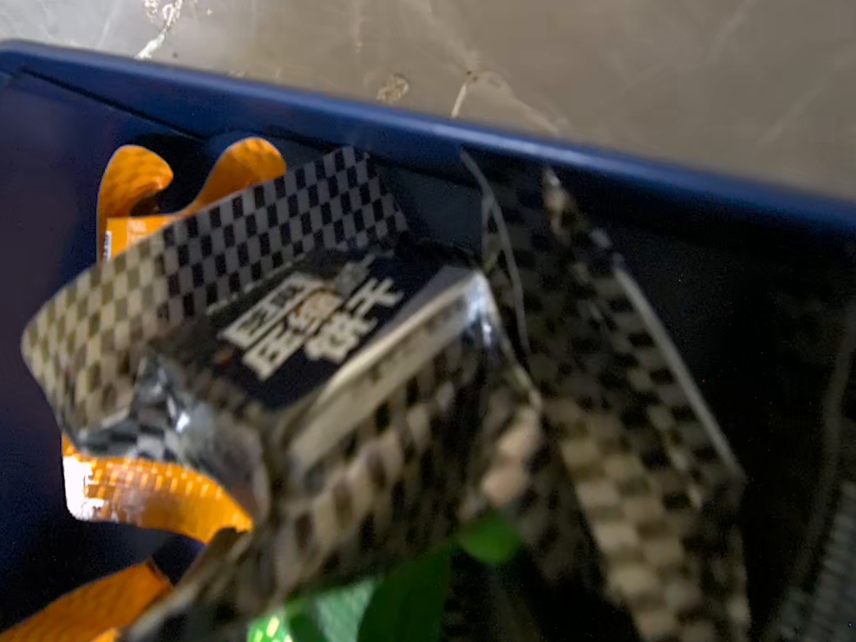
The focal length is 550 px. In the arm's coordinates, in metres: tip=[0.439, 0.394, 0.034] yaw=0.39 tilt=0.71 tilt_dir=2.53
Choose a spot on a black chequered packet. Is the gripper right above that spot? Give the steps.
Black chequered packet: at (274, 361)
Going straight down, the gripper lands at: (402, 515)
Gap right in the picture ~ 0.003 m
Gap up in the picture ~ 0.033 m
Picture right, in the arm's axes = (cos(yaw), sin(yaw)) = (cos(0.39), sin(0.39)) = (0.925, 0.380)
Picture up, in the arm's axes = (-sin(yaw), cos(yaw)) = (-0.380, 0.925)
Move = gap right * picture right + gap up * picture up = 0.003 * (0.925, 0.380) + 0.033 * (-0.380, 0.925) = (-0.010, 0.032) m
New position = tip + move = (0.439, 0.394) + (-0.010, 0.032) = (0.429, 0.426) m
Distance to move = sqrt((-0.010)**2 + 0.032**2) = 0.034 m
Lined up (within 0.02 m)? 0.034 >= 0.02, so no
